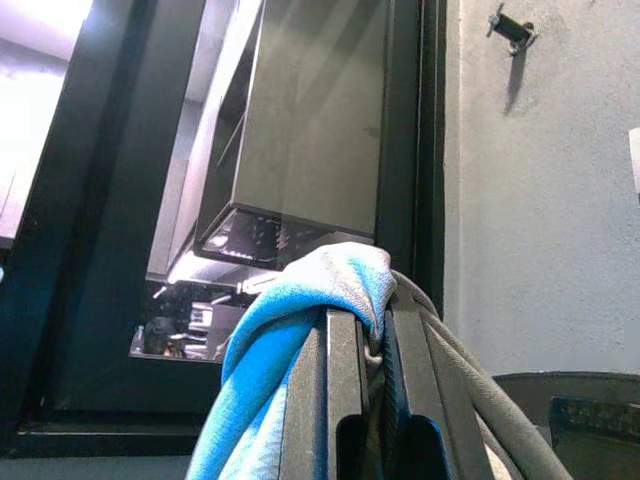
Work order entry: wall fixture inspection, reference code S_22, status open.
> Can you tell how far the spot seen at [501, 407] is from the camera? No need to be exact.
Roughly 83 mm from the viewpoint.
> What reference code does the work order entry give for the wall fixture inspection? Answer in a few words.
S_22
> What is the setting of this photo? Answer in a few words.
Indoors, by a dark-framed glass panel
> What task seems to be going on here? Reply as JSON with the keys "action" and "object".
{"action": "gripping or holding", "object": "blue and grey cloth"}
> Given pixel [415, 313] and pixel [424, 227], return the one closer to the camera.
Pixel [415, 313] is nearer the lens.
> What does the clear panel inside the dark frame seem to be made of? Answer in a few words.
Glass
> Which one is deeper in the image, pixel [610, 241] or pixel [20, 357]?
Pixel [610, 241] is the farther one.
